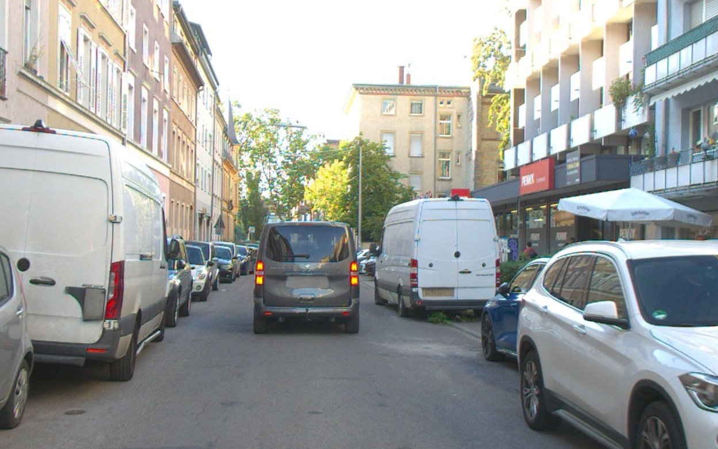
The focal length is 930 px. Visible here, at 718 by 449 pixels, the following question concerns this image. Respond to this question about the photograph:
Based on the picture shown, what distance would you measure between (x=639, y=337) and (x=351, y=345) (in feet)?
27.1

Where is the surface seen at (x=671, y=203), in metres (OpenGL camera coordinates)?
(7.46, 0.47, -22.46)

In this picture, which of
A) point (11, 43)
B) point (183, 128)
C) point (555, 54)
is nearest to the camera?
point (11, 43)

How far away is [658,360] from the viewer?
5.74m

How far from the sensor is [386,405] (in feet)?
30.0

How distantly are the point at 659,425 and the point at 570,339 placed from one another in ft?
5.37

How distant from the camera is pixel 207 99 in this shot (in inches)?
2567

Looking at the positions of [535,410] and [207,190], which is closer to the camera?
[535,410]

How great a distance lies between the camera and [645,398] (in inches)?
236

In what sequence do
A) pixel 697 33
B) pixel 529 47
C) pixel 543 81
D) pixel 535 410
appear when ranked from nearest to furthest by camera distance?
pixel 535 410 < pixel 697 33 < pixel 543 81 < pixel 529 47

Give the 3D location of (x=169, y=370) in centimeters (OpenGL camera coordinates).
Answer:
(-236, -173, -1143)

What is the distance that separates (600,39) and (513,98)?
16.5m

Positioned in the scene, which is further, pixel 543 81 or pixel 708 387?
pixel 543 81

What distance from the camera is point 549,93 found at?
199ft

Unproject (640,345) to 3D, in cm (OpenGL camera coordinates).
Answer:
(183, -75, -611)

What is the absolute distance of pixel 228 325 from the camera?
1756 centimetres

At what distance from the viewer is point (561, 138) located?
53961 mm

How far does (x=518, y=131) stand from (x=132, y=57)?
39.8 meters

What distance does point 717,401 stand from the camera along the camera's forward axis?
495cm

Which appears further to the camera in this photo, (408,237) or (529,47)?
(529,47)

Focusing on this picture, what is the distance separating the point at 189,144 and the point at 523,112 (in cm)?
2416

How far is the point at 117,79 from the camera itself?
3193cm

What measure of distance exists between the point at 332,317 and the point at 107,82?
17.2 m
